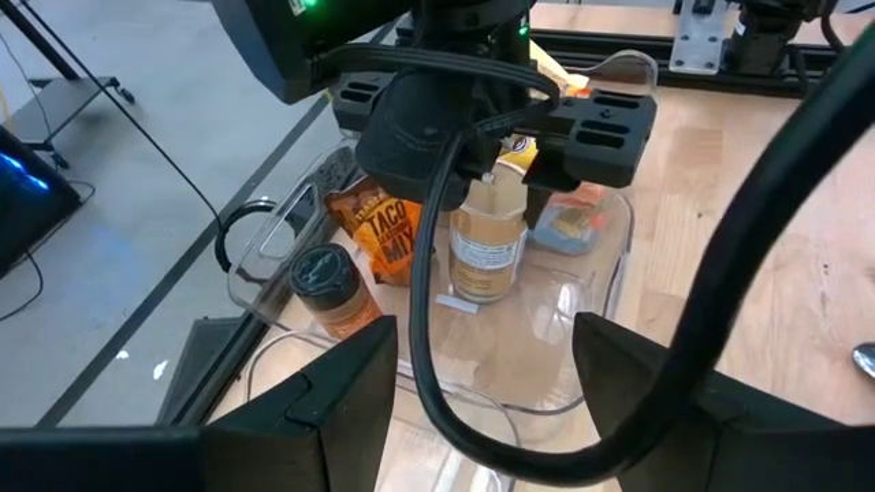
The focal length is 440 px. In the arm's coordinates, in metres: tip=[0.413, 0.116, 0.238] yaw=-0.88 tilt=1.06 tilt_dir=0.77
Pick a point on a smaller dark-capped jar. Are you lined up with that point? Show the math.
Smaller dark-capped jar: at (326, 284)
Where the gripper would land if lowered straight down: below the picture
Error right in the picture ≈ -0.105 m
Error up in the picture ≈ 0.114 m
Picture right, in the arm's axes = (cos(yaw), sin(yaw)) = (cos(-0.88), sin(-0.88)) = (0.637, -0.771)
Picture up, in the arm's axes = (-sin(yaw), cos(yaw)) = (0.771, 0.637)
Move = error right · picture right + error up · picture up = -0.105 · (0.637, -0.771) + 0.114 · (0.771, 0.637) = (0.021, 0.154) m
Goal = tip + move = (0.413, 0.116) + (0.021, 0.154) = (0.434, 0.270) m
Length of the move = √(0.021² + 0.154²) = 0.155 m
Lined up (within 0.02 m)? 0.155 ≥ 0.02, so no
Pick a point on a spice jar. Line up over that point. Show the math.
Spice jar: at (490, 246)
Where the gripper would land if lowered straight down: below the picture
Error right in the picture ≈ 0.004 m
Error up in the picture ≈ 0.142 m
Picture right, in the arm's axes = (cos(yaw), sin(yaw)) = (cos(-0.88), sin(-0.88)) = (0.637, -0.771)
Picture up, in the arm's axes = (-sin(yaw), cos(yaw)) = (0.771, 0.637)
Move = error right · picture right + error up · picture up = 0.004 · (0.637, -0.771) + 0.142 · (0.771, 0.637) = (0.112, 0.087) m
Goal = tip + move = (0.413, 0.116) + (0.112, 0.087) = (0.525, 0.203) m
Length of the move = √(0.112² + 0.087²) = 0.142 m
Lined up before moving (within 0.02 m)? 0.142 ≥ 0.02, so no
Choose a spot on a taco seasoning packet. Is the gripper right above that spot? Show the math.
Taco seasoning packet: at (383, 234)
Where the gripper would land if lowered straight down: below the picture
Error right in the picture ≈ -0.080 m
Error up in the picture ≈ 0.184 m
Picture right, in the arm's axes = (cos(yaw), sin(yaw)) = (cos(-0.88), sin(-0.88)) = (0.637, -0.771)
Picture up, in the arm's axes = (-sin(yaw), cos(yaw)) = (0.771, 0.637)
Move = error right · picture right + error up · picture up = -0.080 · (0.637, -0.771) + 0.184 · (0.771, 0.637) = (0.091, 0.179) m
Goal = tip + move = (0.413, 0.116) + (0.091, 0.179) = (0.504, 0.295) m
Length of the move = √(0.091² + 0.179²) = 0.201 m
Lined up (within 0.02 m)? 0.201 ≥ 0.02, so no
